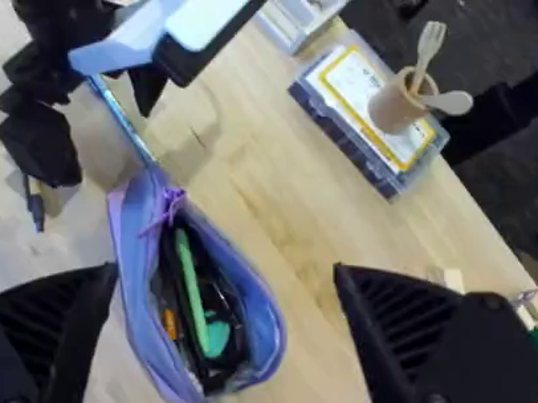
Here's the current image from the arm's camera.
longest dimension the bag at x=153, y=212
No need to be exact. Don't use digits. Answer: twenty-one centimetres
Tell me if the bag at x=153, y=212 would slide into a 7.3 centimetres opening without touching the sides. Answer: no
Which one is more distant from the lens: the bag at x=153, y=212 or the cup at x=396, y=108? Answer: the cup
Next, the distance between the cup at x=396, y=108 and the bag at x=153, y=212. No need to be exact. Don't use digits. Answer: thirty-four centimetres
